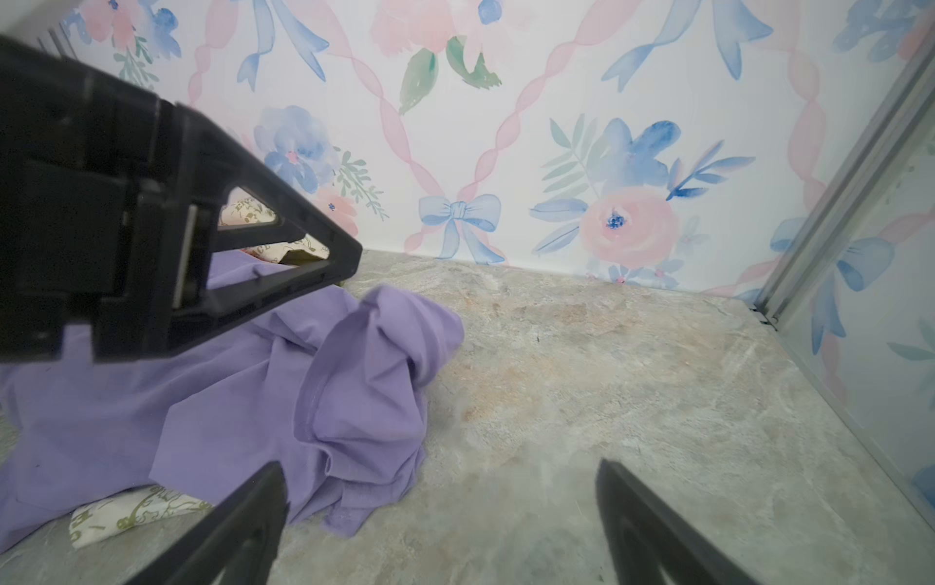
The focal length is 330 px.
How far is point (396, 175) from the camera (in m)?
0.558
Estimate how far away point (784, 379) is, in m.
0.380
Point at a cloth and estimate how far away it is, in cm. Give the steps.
Pixel: (138, 506)
Edges: (130, 489), (141, 524)
Apparent size = sqrt((141 - 130)^2 + (524 - 489)^2) = 37 px
Actual size: about 2.7 cm
Distance from the camera = focal length * actual size / apparent size = 330 * 2.7 / 37 = 24.1 cm
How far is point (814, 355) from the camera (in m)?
0.454
